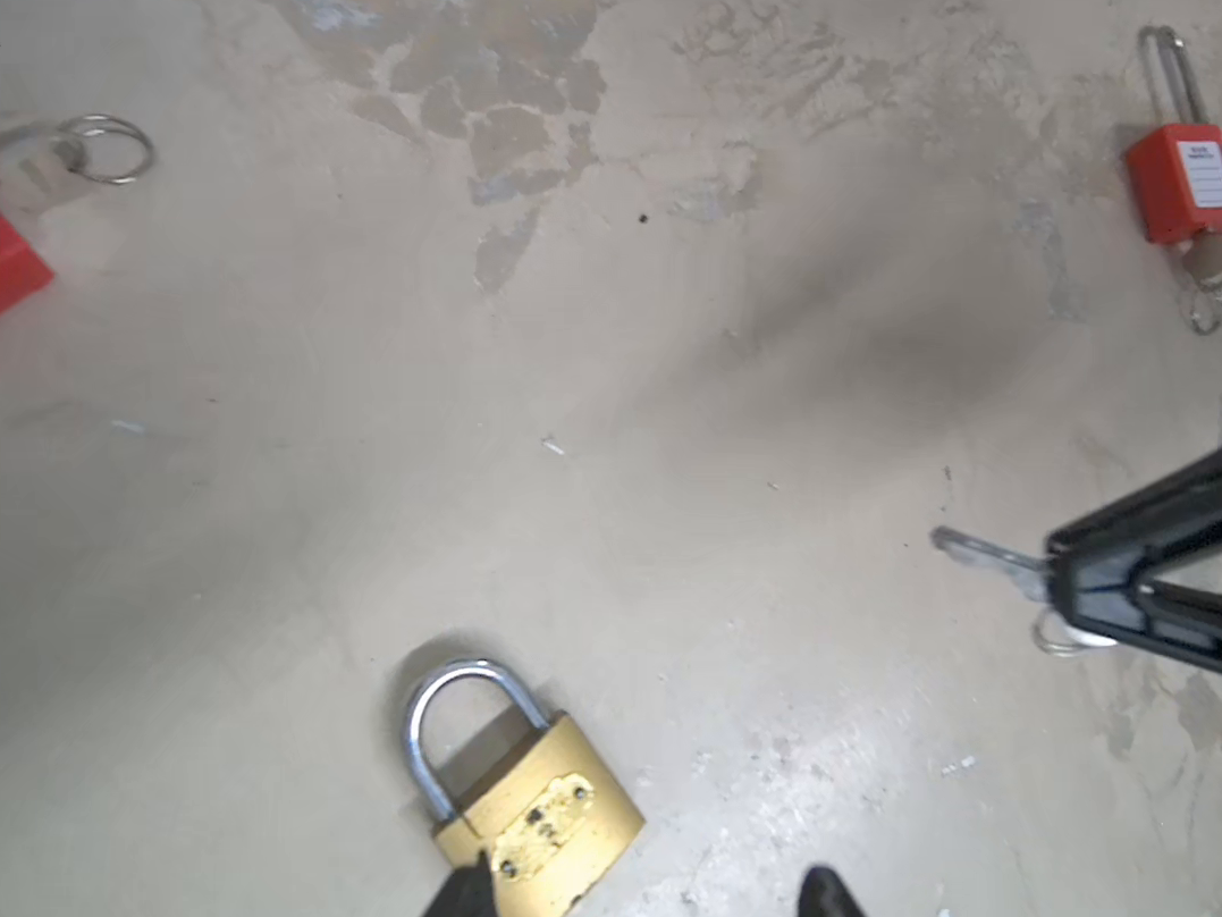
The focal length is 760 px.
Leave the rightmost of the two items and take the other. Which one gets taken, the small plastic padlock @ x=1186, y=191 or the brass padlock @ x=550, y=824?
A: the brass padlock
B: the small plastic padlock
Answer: A
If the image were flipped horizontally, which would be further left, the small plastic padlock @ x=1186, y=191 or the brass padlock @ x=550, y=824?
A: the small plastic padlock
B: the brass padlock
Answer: A
